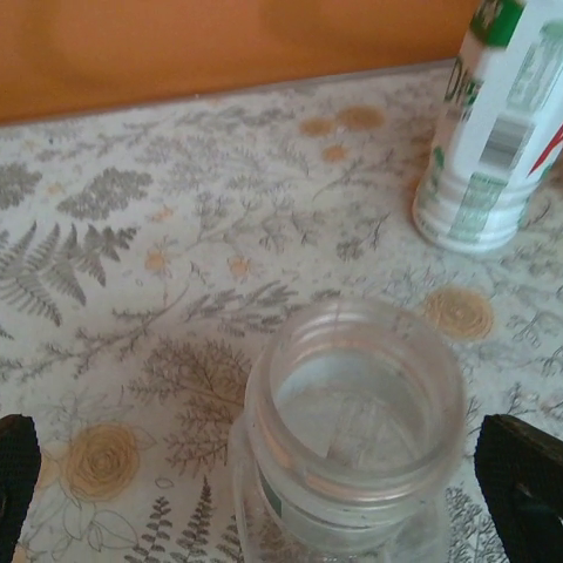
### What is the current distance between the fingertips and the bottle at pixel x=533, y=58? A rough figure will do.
Roughly 20 cm.

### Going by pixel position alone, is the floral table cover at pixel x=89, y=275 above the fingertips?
Yes.

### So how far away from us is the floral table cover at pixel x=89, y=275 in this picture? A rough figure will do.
Approximately 31 cm.

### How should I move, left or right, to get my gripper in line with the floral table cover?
Pretty sure it's left.

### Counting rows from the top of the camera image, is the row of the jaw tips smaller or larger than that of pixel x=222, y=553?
The row number is smaller for the jaw tips.

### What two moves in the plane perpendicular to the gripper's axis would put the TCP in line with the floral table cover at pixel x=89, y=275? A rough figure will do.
Move the gripper 11 cm left and 6 cm down.

